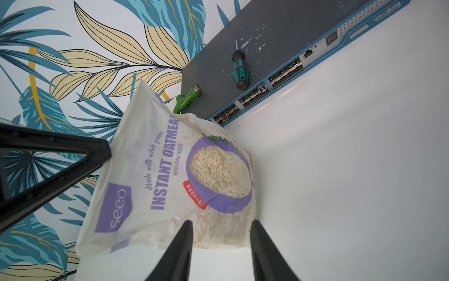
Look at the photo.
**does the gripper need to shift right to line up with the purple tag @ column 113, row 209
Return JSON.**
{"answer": false}

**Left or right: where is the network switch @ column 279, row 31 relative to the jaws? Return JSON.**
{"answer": "right"}

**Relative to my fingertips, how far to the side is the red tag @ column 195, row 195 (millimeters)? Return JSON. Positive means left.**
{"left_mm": 26}

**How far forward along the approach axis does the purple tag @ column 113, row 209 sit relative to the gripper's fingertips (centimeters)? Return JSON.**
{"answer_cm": 2.0}

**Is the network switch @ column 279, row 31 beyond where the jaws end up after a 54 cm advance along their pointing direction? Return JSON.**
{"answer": false}

